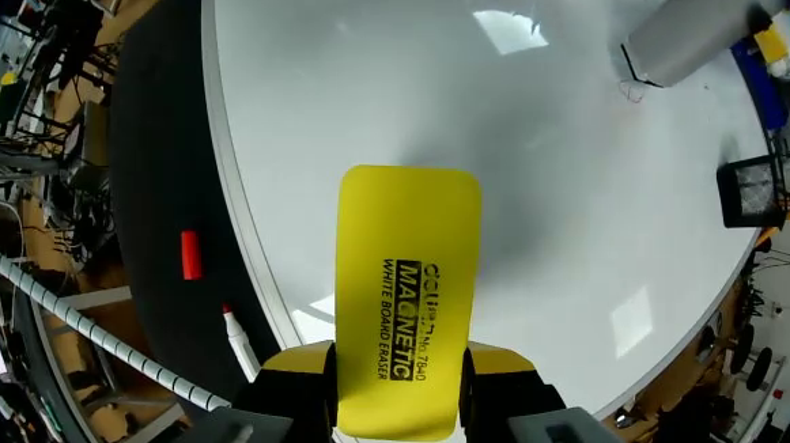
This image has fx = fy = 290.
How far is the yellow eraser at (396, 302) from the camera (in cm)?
9.3
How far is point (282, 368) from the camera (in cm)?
7.5
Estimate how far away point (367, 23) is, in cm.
18.5
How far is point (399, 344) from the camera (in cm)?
8.6
